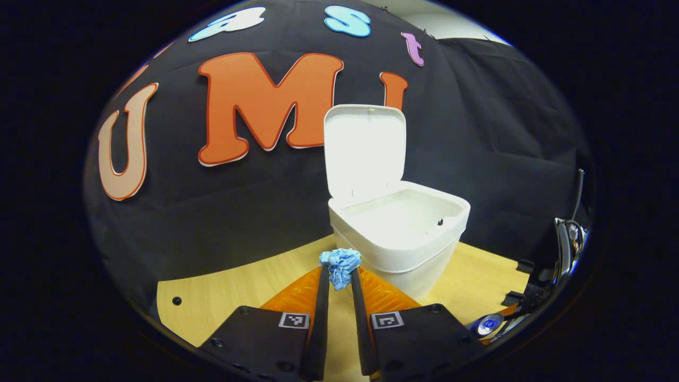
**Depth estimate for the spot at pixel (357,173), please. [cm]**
34.9 cm

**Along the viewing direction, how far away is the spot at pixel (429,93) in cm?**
60.2 cm

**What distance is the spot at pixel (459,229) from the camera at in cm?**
22.5 cm

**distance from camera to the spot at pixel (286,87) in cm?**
34.2 cm

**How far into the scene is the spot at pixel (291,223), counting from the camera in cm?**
50.2 cm

